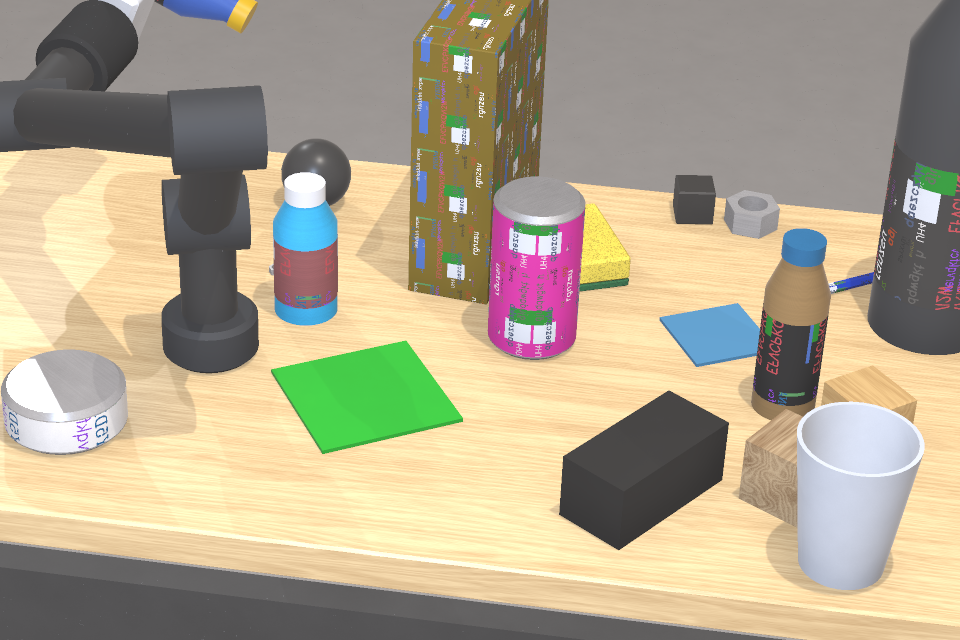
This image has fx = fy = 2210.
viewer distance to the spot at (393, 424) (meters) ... 1.5
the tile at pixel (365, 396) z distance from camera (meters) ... 1.6
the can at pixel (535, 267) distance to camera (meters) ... 1.6
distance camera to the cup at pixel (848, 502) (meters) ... 1.4
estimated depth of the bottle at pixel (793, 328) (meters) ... 1.5
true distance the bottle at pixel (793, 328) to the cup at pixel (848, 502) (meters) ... 0.2
